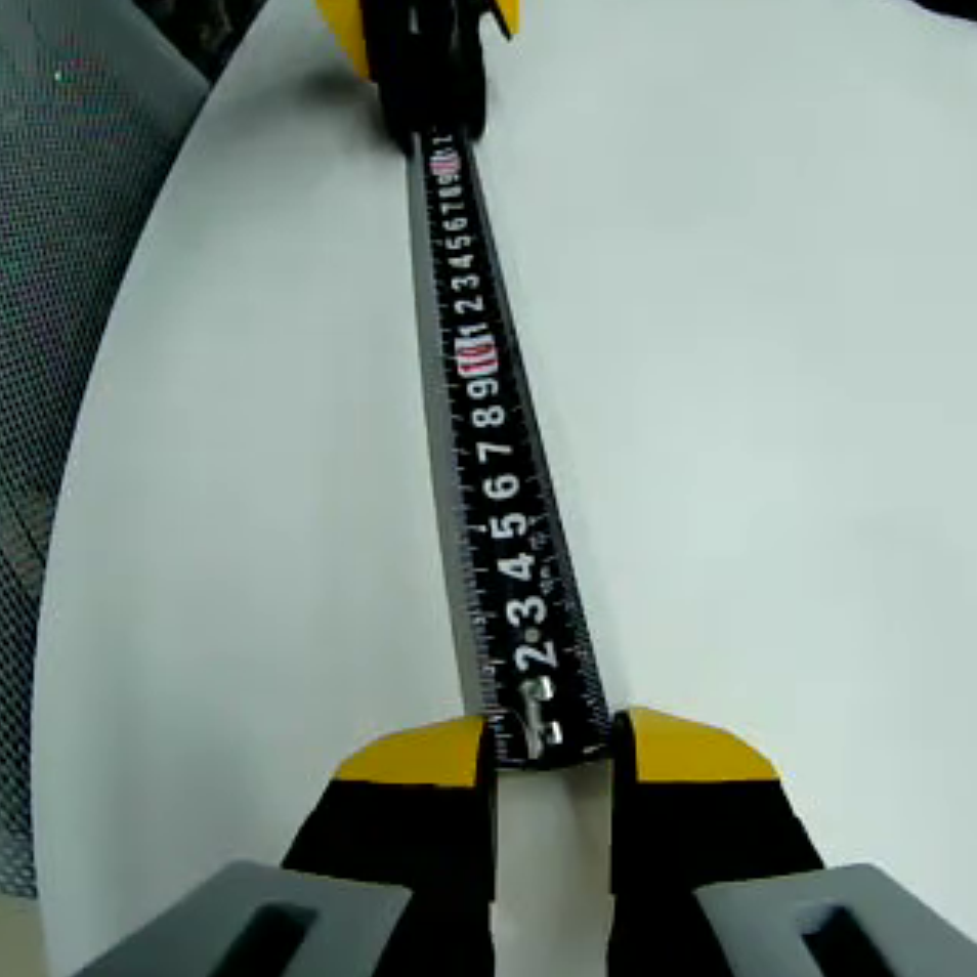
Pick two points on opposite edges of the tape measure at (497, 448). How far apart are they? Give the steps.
True size ≈ 2.8 cm
Endpoints: (433, 465), (537, 439)
Size in pixels = √((537 − 433)² + (465 − 439)²) = 107 px
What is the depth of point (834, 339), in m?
0.192
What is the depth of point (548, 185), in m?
0.241
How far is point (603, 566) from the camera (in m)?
0.152
